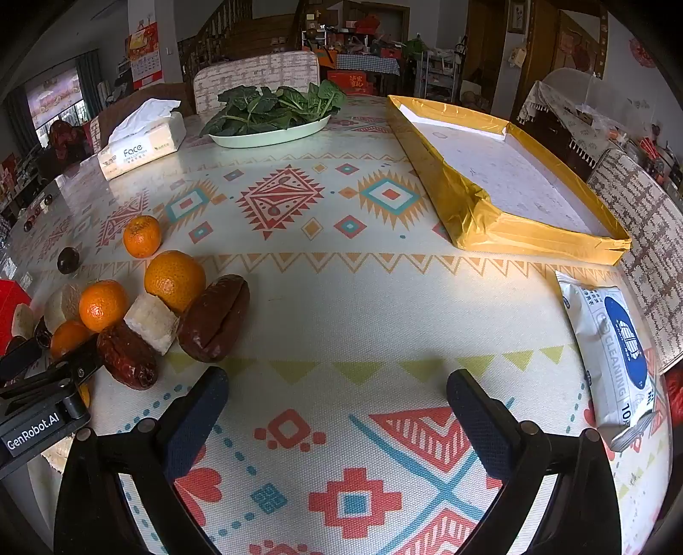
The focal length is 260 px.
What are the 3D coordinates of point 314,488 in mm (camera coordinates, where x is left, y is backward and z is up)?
(9, -86, -79)

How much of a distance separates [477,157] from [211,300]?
33.2 cm

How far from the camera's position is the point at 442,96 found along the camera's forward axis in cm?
259.9

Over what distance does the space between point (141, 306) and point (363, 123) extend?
36.8 centimetres

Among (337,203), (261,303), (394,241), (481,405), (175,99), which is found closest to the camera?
(481,405)

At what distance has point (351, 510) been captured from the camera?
0.080 metres

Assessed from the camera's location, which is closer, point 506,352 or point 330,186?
point 506,352

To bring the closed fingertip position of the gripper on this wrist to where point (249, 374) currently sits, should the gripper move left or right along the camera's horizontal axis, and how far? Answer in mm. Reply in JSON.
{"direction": "left", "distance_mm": 43}

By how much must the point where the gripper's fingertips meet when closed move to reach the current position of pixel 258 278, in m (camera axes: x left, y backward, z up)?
(0.048, -0.021, 0.046)

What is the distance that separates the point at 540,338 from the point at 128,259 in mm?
303

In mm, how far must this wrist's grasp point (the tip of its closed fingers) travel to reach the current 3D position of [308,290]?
46

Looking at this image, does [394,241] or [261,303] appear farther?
[394,241]

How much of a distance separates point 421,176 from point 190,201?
0.699 feet

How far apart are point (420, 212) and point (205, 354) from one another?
0.175m

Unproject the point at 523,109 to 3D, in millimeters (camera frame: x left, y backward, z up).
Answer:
(-1126, -977, 1121)

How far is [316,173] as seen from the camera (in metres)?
0.225

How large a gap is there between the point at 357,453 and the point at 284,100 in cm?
34.0

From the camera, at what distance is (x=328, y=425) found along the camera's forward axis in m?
0.102

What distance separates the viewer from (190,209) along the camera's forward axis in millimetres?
196

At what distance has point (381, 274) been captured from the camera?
15.2 centimetres

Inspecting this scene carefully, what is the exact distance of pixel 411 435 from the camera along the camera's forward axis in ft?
0.324

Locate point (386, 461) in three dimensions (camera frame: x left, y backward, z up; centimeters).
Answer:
(-2.0, -9.3, -7.0)

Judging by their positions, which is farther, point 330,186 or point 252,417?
point 330,186

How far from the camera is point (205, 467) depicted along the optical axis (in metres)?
0.087

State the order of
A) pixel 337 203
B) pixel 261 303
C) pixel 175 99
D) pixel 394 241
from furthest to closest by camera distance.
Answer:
pixel 175 99 > pixel 337 203 > pixel 394 241 > pixel 261 303

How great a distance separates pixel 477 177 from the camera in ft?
0.751

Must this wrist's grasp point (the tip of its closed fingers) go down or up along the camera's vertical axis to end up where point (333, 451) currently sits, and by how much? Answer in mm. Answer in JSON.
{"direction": "down", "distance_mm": 29}
